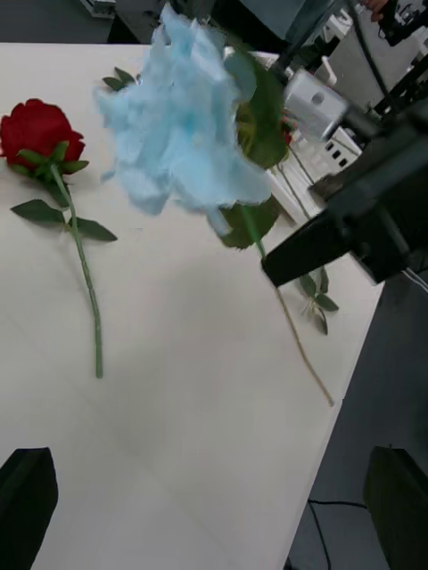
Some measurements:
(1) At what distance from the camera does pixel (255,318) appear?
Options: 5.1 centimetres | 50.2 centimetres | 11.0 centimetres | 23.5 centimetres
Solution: 50.2 centimetres
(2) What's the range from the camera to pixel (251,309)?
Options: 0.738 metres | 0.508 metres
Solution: 0.508 metres
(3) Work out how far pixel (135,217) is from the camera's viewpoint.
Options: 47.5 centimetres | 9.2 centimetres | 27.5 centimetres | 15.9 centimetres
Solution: 47.5 centimetres
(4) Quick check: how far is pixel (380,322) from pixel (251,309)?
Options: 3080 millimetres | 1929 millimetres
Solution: 1929 millimetres
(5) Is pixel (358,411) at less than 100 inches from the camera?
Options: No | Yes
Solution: Yes
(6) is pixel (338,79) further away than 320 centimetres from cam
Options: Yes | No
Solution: No
